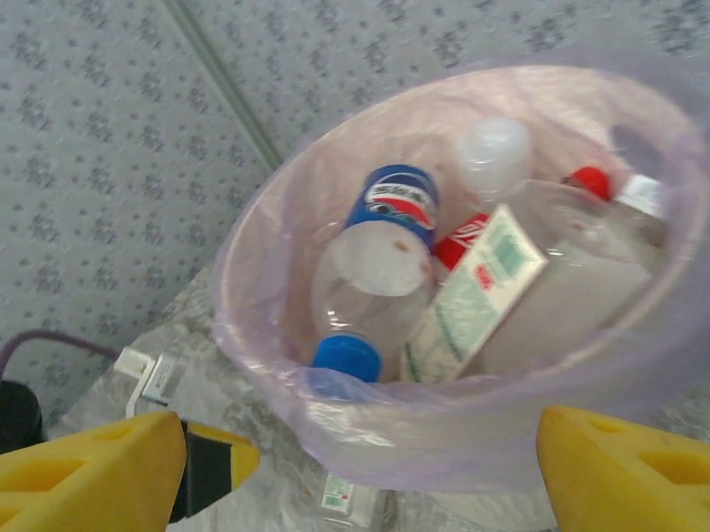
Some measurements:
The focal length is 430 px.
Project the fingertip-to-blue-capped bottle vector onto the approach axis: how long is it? 12.4 centimeters.
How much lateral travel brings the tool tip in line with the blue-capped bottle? Right by 0.8 centimeters.
